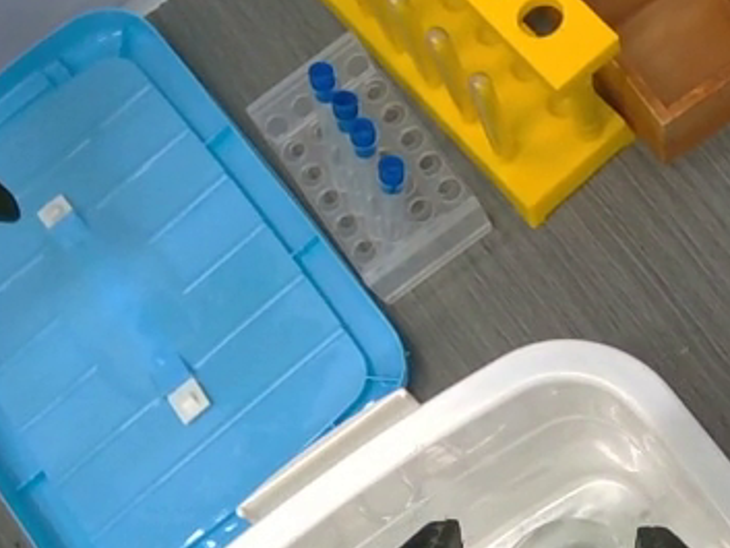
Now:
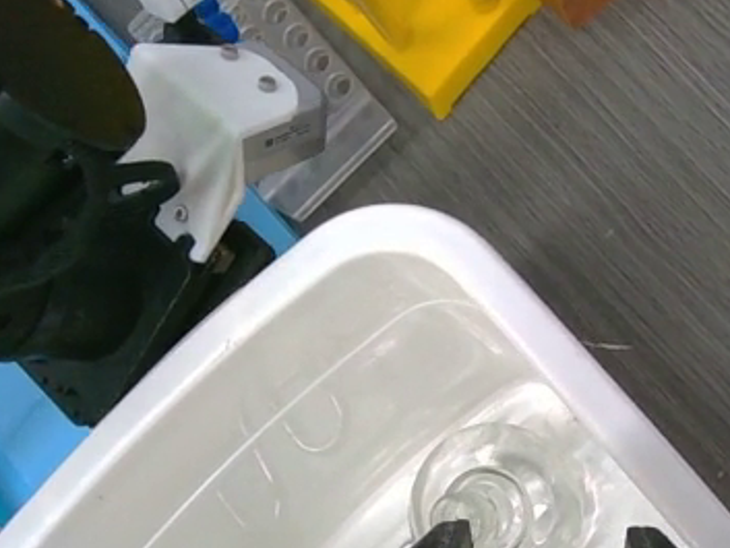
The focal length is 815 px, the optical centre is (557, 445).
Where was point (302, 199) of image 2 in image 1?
[395, 285]
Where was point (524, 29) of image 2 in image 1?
[618, 158]
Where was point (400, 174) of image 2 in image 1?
[489, 273]
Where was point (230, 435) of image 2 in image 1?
[377, 523]
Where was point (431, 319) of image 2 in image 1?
[568, 432]
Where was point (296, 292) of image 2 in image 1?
[485, 410]
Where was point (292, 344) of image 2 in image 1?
[459, 450]
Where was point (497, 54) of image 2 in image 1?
[591, 177]
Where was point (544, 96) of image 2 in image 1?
[633, 219]
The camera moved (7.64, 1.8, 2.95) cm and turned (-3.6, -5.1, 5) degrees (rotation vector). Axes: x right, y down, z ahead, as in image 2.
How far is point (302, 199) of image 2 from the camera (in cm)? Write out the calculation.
Same point in image 1: (395, 285)
Lens distortion: small
With the camera's turn undone = (395, 285) rotated by (3.6, 5.1, -5) degrees = (452, 246)
Disparity in x = 452 - 302 = 150 px
Pixels from centre = 452 - 557 = -105 px
Depth = (focal length * move right - pixels from centre * move ahead) / disparity = (815 * 7.64 - (-105) * 2.95) / 150 = (6226.6 - (-309.75)) / 150 = 6536.35 / 150 = 43.6 cm
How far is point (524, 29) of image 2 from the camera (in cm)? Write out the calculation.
Same point in image 1: (618, 158)
Lens distortion: small
With the camera's turn undone = (618, 158) rotated by (3.6, 5.1, -5) degrees = (665, 88)
Disparity in x = 665 - 524 = 141 px
Pixels from centre = 665 - 557 = 108 px
Depth = (focal length * move right - pixels from centre * move ahead) / disparity = (815 * 7.64 - 108 * 2.95) / 141 = (6226.6 - 318.6) / 141 = 5908 / 141 = 41.9 cm
